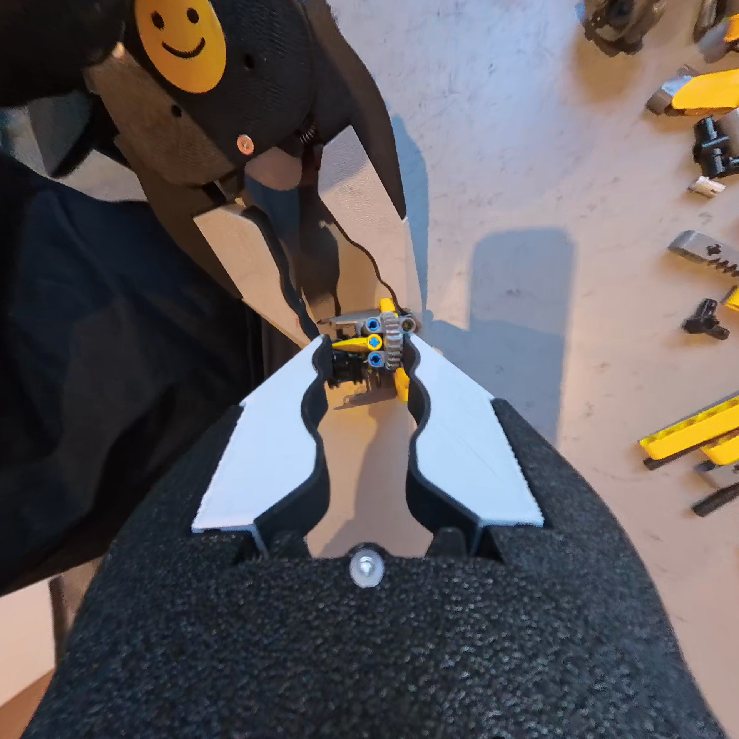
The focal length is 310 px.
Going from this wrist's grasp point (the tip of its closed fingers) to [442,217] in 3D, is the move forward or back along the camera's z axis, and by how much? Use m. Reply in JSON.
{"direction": "forward", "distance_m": 0.025}

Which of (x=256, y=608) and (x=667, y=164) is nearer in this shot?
(x=256, y=608)

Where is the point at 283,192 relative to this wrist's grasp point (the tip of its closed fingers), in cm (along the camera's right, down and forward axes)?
(-6.3, -11.6, 7.5)

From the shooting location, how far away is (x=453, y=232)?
0.176 meters

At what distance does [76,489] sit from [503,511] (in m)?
0.296

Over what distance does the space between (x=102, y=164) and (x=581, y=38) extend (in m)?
0.865

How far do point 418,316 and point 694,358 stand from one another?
0.414 feet

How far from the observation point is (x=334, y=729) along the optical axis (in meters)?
0.037

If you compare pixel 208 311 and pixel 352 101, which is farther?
pixel 208 311

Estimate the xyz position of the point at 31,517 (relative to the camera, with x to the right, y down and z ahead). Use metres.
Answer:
(-0.229, 0.100, 0.210)

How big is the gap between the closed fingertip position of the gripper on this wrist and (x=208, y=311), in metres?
0.203

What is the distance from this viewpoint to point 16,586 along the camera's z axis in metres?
0.231

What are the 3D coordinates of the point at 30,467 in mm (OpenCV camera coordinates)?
(-229, 66, 209)

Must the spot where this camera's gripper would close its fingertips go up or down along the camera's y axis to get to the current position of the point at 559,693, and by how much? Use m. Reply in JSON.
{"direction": "down", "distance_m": 0.055}

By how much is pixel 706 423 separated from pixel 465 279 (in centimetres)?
12.5

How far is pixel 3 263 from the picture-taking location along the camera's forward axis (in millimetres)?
214

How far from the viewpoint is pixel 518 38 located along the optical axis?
0.505 feet

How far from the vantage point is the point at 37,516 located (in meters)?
0.213

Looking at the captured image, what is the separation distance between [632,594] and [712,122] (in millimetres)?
184

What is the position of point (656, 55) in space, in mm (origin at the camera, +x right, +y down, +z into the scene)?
(125, -136, 135)

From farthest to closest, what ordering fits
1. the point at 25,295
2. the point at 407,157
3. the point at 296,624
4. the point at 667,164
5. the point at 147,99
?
the point at 25,295, the point at 407,157, the point at 667,164, the point at 147,99, the point at 296,624

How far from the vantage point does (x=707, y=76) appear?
123 millimetres

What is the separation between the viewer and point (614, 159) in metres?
0.144

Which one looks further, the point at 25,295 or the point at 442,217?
the point at 25,295

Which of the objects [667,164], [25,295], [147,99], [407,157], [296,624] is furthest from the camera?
[25,295]

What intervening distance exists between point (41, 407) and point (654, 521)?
374 mm

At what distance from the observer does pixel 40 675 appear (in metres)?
1.844
